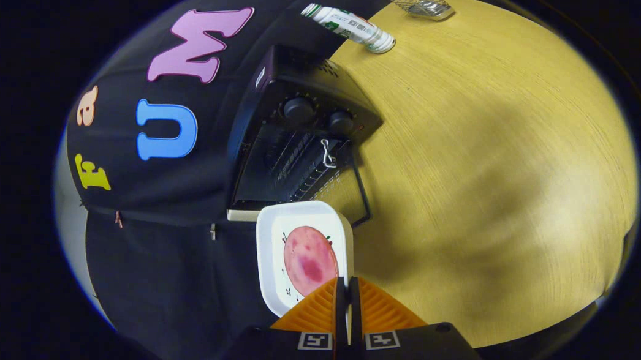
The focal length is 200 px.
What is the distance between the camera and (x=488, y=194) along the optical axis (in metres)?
0.159

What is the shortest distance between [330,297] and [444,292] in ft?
0.613

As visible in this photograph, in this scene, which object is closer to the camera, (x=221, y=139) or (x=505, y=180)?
(x=505, y=180)

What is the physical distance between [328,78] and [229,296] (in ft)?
3.493

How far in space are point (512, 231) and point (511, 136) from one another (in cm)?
11.7

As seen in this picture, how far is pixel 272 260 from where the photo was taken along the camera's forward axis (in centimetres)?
23.6

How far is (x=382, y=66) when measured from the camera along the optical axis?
1.061ft

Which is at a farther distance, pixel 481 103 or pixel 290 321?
pixel 481 103

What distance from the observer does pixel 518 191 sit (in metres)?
0.127

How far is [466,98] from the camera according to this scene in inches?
7.34

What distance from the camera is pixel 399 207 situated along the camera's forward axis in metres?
0.271

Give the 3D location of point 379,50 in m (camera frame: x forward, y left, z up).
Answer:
(0.312, -0.103, 0.307)

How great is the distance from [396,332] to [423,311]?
0.754ft

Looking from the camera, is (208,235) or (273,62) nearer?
(273,62)

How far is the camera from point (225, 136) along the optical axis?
30.31 inches

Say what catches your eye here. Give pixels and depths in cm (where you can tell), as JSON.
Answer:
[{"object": "black toaster oven", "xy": [295, 92], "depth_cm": 21.3}, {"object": "white square plate", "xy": [274, 257]}, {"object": "wooden table", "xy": [491, 153], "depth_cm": 15.7}, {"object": "small metal hook", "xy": [327, 157], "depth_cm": 31.0}, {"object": "wire basket", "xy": [421, 0]}]

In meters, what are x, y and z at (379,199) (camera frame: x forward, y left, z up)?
(0.306, -0.092, -0.035)

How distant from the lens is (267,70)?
8.55 inches
